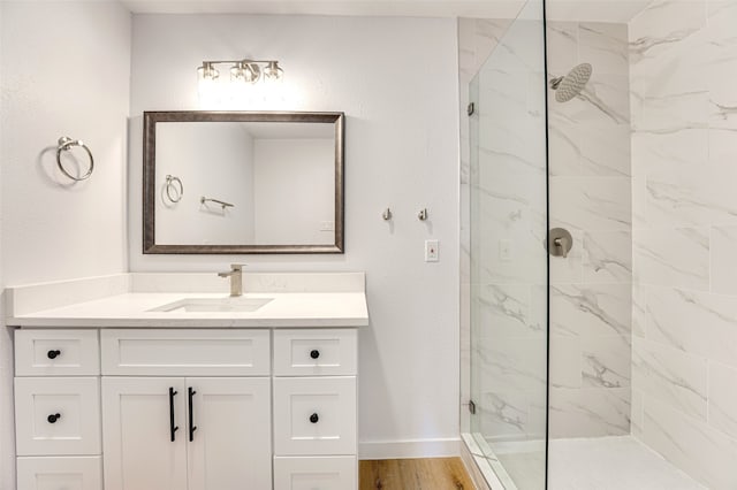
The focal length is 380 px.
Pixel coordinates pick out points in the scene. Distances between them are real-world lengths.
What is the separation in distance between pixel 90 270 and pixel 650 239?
102 inches

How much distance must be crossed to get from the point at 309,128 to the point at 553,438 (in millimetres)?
2025

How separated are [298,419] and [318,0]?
1823 millimetres

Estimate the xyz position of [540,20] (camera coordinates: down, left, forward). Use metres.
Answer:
(-0.62, -0.47, 1.04)

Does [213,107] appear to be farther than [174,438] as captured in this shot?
Yes

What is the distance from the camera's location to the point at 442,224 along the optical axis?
1.91 m

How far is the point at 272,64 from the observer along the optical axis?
5.96ft

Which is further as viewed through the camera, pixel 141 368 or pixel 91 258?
pixel 91 258

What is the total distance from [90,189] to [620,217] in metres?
2.50

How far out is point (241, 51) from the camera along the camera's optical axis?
1.89m

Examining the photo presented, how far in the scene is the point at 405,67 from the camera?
190 centimetres

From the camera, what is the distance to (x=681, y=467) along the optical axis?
1.68 m

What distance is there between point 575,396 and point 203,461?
175cm

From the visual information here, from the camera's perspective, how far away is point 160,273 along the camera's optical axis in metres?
1.89

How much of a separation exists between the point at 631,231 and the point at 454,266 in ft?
3.01

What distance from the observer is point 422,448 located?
6.16 feet

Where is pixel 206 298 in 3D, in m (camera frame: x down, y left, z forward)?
(0.25, 0.76, 1.78)

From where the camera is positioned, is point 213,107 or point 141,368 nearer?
point 141,368

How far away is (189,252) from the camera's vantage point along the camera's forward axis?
1.89 m

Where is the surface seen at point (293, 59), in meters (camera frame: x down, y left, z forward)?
(-0.93, 0.38, 1.89)

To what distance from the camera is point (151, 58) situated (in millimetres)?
1885
